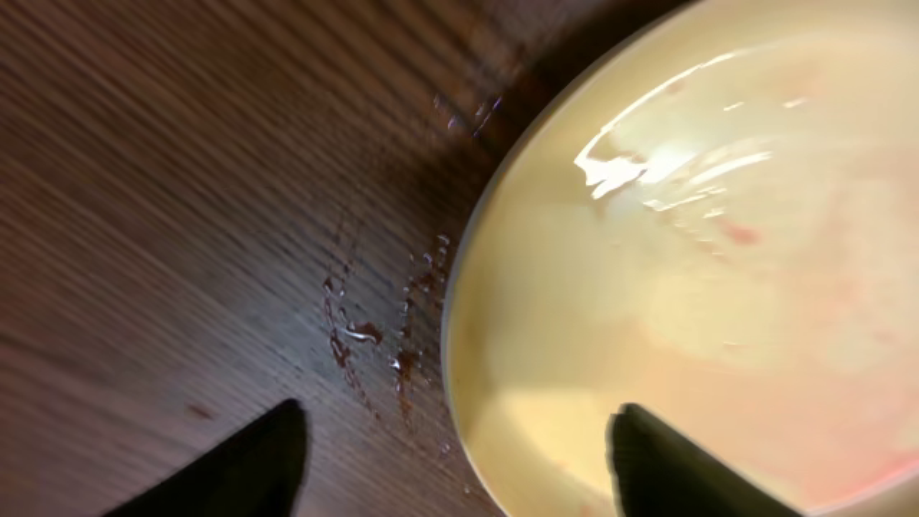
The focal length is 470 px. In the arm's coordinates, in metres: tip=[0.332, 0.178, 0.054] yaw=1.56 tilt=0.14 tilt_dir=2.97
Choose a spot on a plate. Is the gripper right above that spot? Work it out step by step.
Plate: pixel (575, 316)
Where the gripper would land: (455, 351)
Gap right in the picture: about 0.034 m
Gap up in the picture: about 0.004 m
Picture right, in the arm's axes = (cos(yaw), sin(yaw)) = (cos(1.56), sin(1.56)) = (0.011, 1.000)
Picture up, in the arm's axes = (-sin(yaw), cos(yaw)) = (-1.000, 0.011)
Move = gap right * picture right + gap up * picture up = 0.034 * (0.011, 1.000) + 0.004 * (-1.000, 0.011) = (-0.004, 0.034) m
Goal = tip + move = (0.332, 0.178) + (-0.004, 0.034) = (0.328, 0.212) m
Length of the move = sqrt((-0.004)^2 + 0.034^2) = 0.034 m
Lined up (within 0.02 m)? 0.034 >= 0.02, so no
